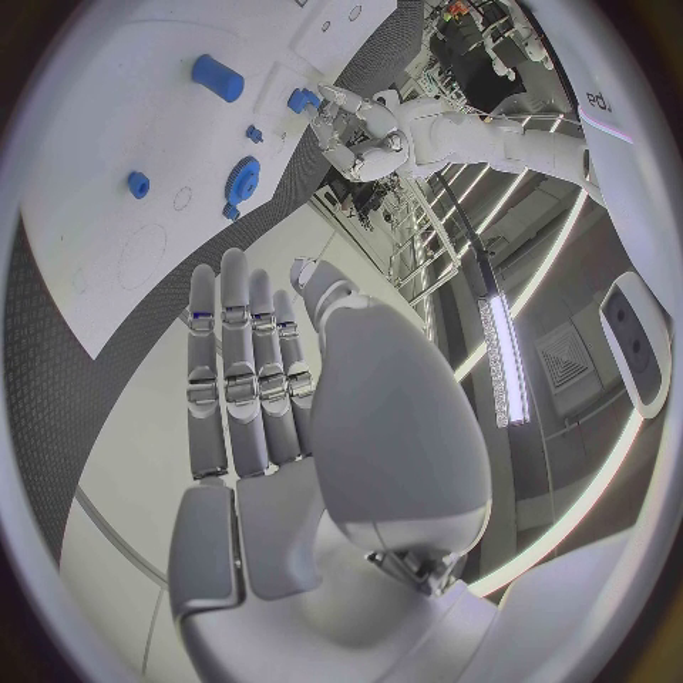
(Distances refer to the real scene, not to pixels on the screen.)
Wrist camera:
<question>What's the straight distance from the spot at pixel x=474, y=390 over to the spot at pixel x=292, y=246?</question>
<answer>They're about 2643mm apart.</answer>
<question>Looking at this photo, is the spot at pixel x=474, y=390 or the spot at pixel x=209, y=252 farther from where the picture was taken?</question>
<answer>The spot at pixel x=474, y=390 lies farther out.</answer>
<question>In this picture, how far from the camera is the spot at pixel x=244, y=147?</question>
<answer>About 179mm.</answer>
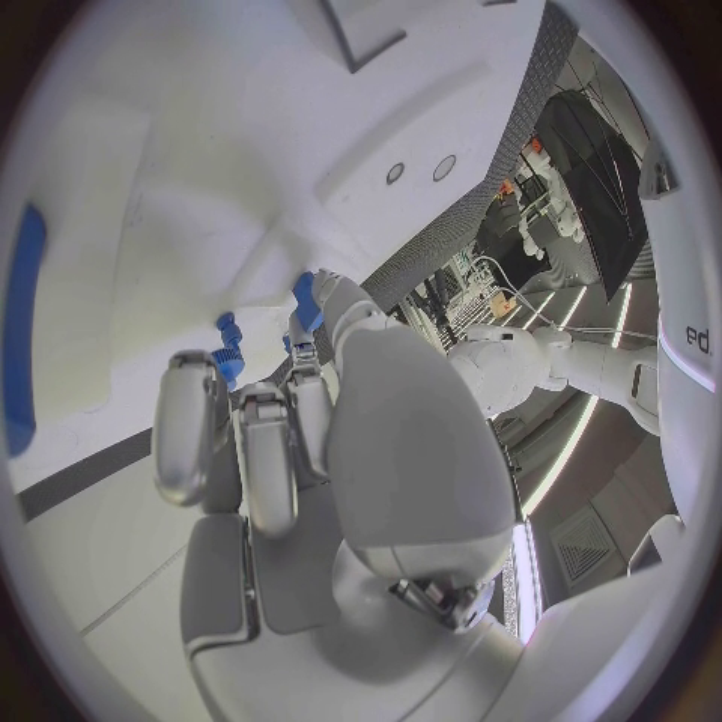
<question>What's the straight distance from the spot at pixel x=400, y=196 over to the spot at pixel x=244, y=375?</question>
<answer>They're about 240mm apart.</answer>
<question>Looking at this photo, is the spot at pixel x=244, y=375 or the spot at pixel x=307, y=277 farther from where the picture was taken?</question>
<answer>The spot at pixel x=244, y=375 lies farther out.</answer>
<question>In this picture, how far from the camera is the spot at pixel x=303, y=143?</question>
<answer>About 62mm.</answer>
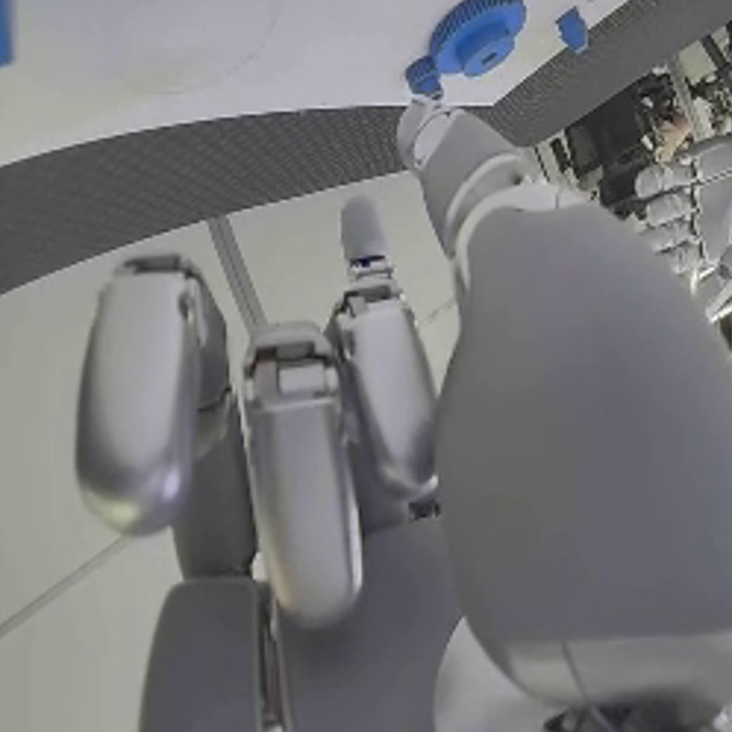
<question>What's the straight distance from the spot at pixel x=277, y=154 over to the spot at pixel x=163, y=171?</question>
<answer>They're about 86mm apart.</answer>
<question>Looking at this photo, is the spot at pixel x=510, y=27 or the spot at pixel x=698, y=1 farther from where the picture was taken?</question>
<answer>The spot at pixel x=698, y=1 lies farther out.</answer>
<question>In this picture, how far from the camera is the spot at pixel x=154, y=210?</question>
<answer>About 252mm.</answer>
